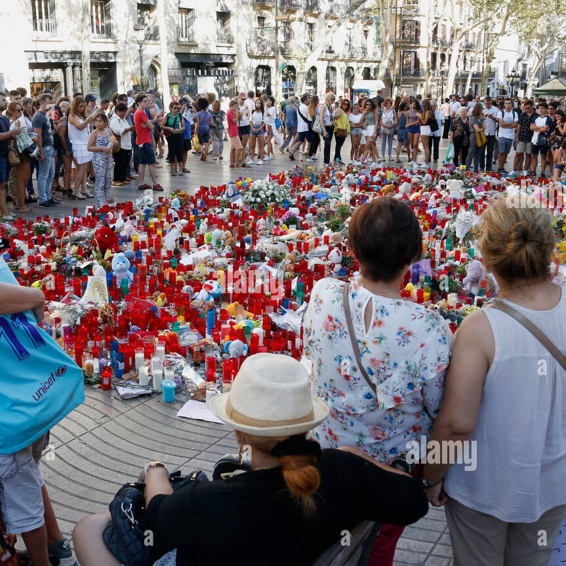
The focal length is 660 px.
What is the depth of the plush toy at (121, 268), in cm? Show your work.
Opposite edges: (121, 252), (128, 284)
Actual size ≈ 33.2 cm
Size in pixels = √((128 - 121)² + (284 - 252)²) = 33 px
Depth = focal length × actual size / size in pixels = 660 × 33.2 / 33 = 664.0 cm
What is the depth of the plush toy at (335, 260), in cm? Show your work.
Opposite edges: (334, 247), (337, 274)
Actual size ≈ 28.6 cm
Size in pixels = √((337 - 334)² + (274 - 247)²) = 27 px
Depth = focal length × actual size / size in pixels = 660 × 28.6 / 27 = 699.1 cm
